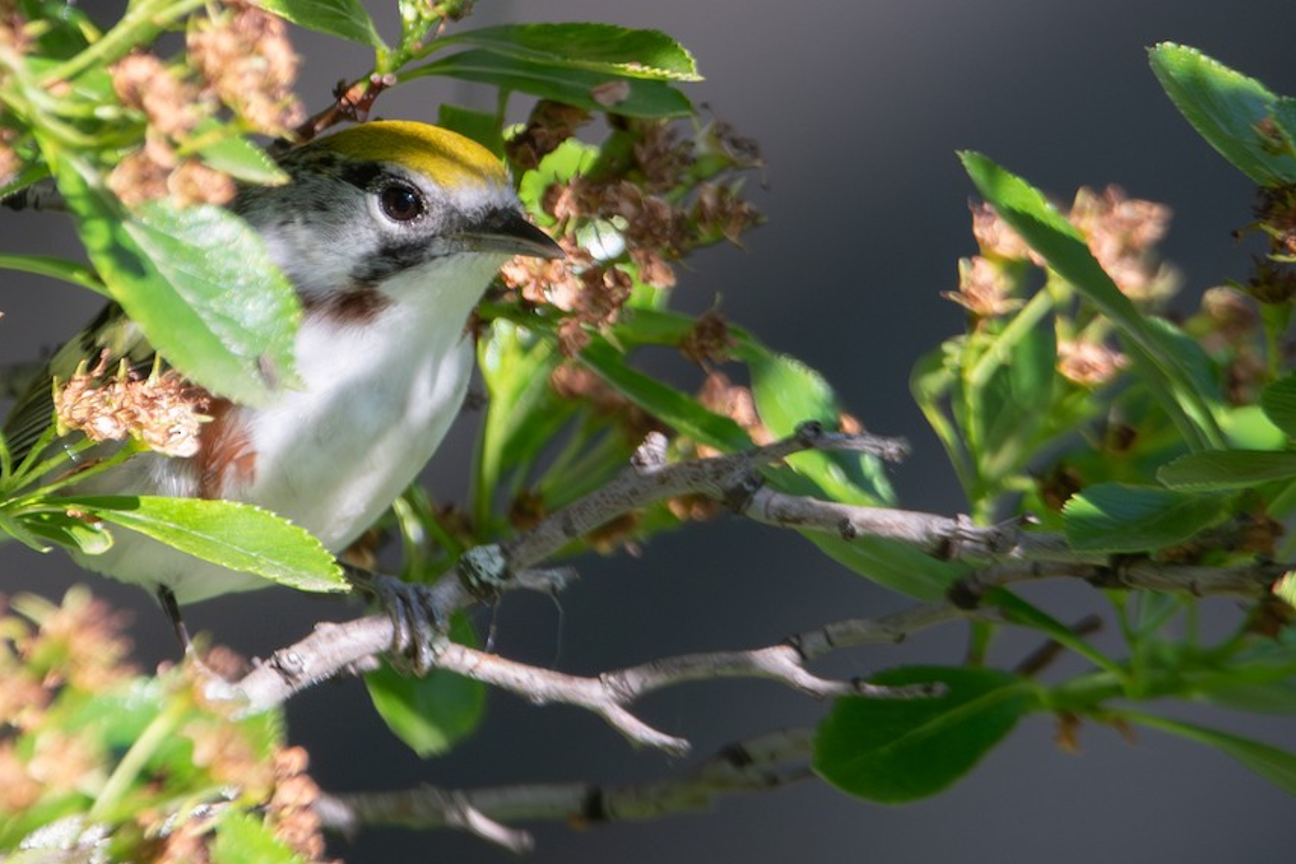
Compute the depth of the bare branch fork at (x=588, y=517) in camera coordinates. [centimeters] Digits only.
27.7
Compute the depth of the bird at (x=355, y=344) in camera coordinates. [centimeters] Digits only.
31.7
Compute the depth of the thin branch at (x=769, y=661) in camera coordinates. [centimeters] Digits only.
27.1
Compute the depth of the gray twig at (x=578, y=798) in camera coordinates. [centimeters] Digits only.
33.2
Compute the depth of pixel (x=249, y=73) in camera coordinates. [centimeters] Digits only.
20.3
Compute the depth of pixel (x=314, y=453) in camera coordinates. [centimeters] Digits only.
30.6
